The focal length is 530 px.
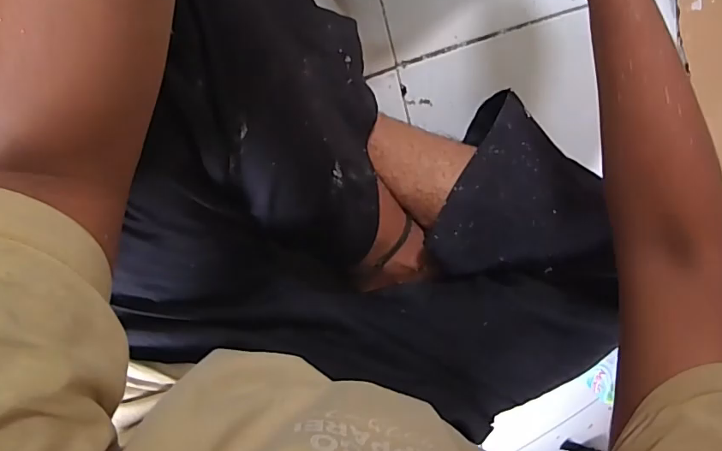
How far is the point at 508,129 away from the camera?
51.6 cm

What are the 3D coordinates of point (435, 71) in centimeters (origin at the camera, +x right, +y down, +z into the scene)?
(8.0, -16.6, 55.0)

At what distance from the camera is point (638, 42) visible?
0.34 meters

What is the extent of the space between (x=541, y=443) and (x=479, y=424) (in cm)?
61.8

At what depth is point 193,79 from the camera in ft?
0.87

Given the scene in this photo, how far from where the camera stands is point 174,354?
35.6 centimetres

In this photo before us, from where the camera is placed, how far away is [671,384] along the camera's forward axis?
26.4 centimetres

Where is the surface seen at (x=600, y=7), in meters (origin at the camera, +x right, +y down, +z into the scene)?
(0.189, -0.167, 0.359)

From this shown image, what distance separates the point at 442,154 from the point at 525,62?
0.625 ft

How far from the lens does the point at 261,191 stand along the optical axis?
350mm

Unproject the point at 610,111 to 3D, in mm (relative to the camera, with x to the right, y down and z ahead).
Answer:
(196, -84, 374)

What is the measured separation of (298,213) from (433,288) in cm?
19.7

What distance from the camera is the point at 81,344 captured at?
19.4 cm

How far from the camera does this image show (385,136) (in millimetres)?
490

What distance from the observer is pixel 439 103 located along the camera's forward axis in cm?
56.9
